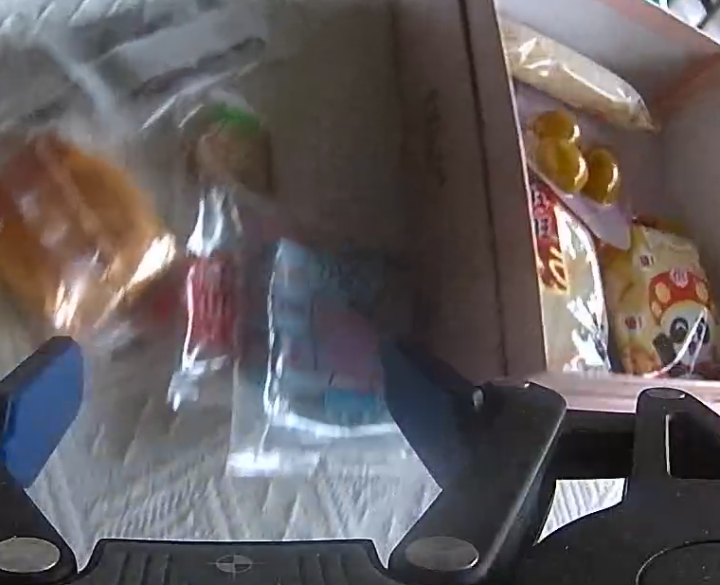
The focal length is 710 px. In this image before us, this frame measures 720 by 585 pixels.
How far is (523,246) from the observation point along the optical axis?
218 millimetres

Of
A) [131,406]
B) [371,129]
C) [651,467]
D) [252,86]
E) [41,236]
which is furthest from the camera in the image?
[371,129]

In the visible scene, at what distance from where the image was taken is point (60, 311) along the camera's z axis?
0.615 ft

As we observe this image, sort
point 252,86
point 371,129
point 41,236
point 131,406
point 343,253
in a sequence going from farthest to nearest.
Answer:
point 371,129 > point 252,86 > point 343,253 > point 131,406 > point 41,236

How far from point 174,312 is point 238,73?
10.1 centimetres

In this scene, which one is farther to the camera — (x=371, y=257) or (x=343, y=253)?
(x=371, y=257)

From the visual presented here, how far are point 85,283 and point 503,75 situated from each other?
0.15 meters

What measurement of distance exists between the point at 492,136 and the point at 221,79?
3.92 inches

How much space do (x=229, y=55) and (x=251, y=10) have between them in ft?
0.12

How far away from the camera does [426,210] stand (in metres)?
0.27

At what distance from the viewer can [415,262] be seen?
0.27 m

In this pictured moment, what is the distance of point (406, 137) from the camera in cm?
28.7

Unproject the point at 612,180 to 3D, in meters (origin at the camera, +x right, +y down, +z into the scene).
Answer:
(0.123, -0.049, 0.324)

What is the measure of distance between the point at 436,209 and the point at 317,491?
0.11 m

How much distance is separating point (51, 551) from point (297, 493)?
0.17 m

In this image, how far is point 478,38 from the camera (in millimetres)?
252

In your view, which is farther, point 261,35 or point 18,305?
point 261,35

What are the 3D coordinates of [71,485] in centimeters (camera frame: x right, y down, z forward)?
(-8.2, 5.9, 19.1)

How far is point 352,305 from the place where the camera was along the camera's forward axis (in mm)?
233

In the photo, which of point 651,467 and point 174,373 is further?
point 174,373

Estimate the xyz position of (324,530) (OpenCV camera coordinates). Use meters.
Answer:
(-0.009, 0.079, 0.227)

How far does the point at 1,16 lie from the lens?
218 mm

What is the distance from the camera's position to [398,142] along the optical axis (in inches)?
11.47
